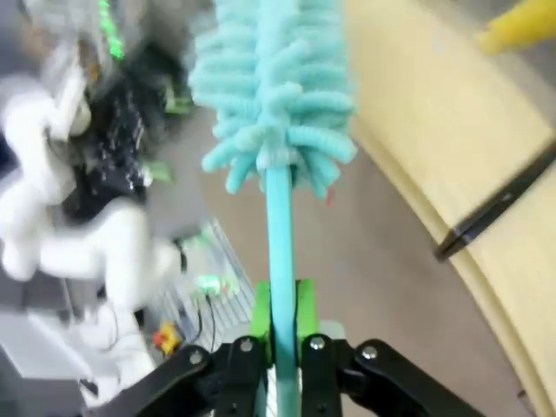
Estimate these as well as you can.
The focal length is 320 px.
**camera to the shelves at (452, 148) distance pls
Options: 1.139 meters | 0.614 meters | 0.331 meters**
0.331 meters

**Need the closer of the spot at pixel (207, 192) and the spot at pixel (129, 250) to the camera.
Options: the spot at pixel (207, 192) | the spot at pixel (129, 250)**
the spot at pixel (129, 250)

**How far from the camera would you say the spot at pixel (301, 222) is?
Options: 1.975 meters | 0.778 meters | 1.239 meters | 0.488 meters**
0.778 meters

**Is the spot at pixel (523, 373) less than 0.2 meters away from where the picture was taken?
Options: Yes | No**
No

